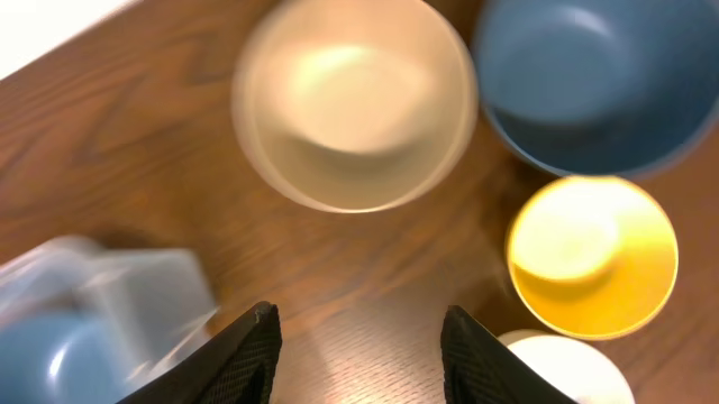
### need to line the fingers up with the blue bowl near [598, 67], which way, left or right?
Right

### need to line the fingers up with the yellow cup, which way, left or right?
Right

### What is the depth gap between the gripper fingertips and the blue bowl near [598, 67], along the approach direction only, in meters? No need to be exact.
0.25 m

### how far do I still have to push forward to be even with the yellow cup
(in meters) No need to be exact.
0.19 m

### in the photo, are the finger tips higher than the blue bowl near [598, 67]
No

